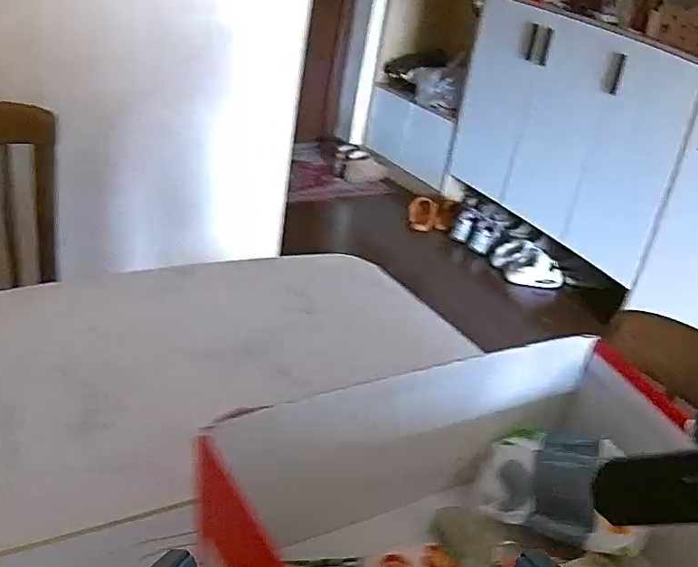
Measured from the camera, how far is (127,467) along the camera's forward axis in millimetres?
413

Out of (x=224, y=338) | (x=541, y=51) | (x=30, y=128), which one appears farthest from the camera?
(x=541, y=51)

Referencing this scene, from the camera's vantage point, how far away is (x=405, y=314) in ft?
2.094

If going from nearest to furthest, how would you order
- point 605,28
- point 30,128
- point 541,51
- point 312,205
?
point 30,128 → point 605,28 → point 541,51 → point 312,205

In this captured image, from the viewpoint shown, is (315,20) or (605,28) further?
(315,20)

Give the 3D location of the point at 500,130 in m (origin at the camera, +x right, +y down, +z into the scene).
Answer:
(0.570, -0.596, 2.509)

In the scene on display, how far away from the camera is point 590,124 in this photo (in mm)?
2144

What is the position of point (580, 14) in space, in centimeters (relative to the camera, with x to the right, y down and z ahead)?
(84.8, -104.3, 230.8)

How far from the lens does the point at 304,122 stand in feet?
10.737

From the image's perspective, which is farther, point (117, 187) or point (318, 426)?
point (117, 187)

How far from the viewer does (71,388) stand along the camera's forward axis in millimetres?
472

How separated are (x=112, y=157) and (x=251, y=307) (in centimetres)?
79.0

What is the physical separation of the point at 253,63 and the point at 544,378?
1.066 meters

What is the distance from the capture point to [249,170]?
143.1 cm

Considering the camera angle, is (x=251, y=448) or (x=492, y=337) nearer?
(x=251, y=448)

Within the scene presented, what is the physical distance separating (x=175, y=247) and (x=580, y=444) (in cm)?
115.8

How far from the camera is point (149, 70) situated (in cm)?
120.2

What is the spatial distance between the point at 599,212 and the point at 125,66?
161.4 cm

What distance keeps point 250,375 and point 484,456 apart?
0.625ft

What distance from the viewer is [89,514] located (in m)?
0.374

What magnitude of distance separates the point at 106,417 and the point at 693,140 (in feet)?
6.257

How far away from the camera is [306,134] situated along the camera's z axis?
3.310 m

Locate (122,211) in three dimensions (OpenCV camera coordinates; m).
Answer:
(-0.453, -0.156, 1.311)
